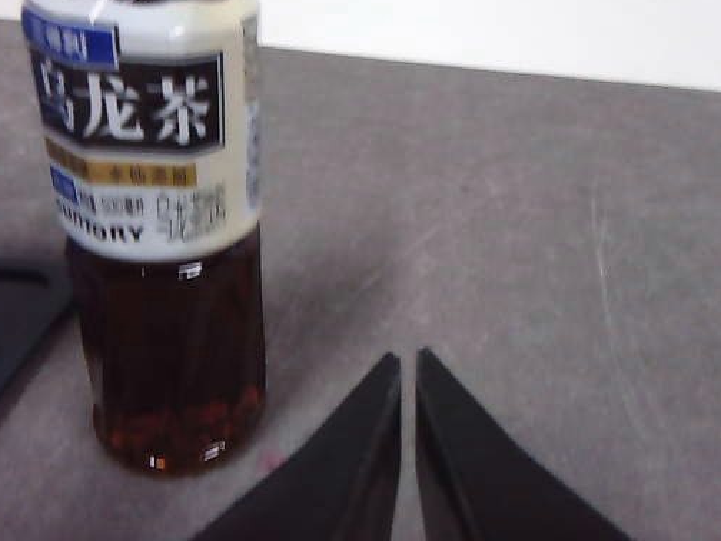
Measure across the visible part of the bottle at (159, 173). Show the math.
Real size ≈ 5.8 cm
Endpoints: (49, 176), (257, 172)
Size in the image = sqrt((257 - 49)^2 + (176 - 172)^2) = 208 px
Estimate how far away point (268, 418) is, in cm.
26.6
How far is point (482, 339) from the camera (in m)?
0.321
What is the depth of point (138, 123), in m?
0.166
